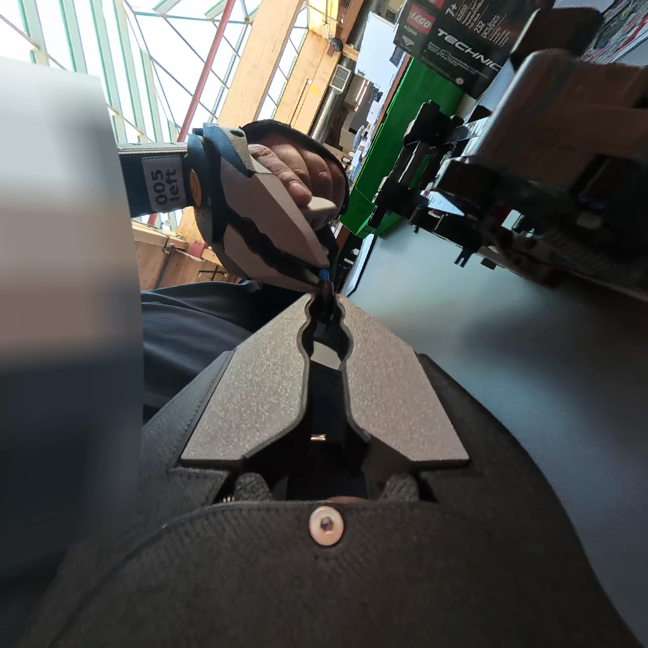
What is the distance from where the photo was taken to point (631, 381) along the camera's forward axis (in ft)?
0.32

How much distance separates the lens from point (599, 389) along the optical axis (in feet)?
0.35

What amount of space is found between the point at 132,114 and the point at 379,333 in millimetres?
6905

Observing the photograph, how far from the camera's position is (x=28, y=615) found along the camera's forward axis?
0.17 m

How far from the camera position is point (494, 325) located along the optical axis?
0.18m

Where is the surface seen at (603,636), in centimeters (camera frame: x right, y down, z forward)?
(4.0, 4.4, 4.1)

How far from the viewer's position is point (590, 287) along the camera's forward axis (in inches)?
5.03

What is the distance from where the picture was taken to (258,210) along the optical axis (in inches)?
6.22

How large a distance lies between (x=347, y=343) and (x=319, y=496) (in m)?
0.17

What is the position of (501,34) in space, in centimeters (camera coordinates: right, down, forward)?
(18.7, -30.7, 31.0)

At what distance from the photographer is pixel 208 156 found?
0.613 ft

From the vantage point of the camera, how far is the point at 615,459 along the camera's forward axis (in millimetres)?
94

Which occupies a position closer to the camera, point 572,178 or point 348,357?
point 572,178

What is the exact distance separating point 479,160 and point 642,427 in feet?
0.32

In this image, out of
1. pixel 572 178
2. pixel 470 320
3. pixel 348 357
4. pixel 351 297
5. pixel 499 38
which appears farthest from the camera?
pixel 351 297

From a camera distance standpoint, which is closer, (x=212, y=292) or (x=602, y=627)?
(x=602, y=627)

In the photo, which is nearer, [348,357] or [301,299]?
[348,357]

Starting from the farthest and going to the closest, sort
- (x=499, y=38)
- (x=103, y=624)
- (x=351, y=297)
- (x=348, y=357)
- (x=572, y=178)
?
(x=351, y=297)
(x=499, y=38)
(x=348, y=357)
(x=572, y=178)
(x=103, y=624)

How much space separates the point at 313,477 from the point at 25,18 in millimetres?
6164

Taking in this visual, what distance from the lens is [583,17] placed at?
0.207 feet

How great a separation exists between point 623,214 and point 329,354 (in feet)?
1.67

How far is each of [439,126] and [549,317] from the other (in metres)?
0.12

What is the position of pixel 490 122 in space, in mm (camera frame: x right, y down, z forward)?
(40, -49, 71)
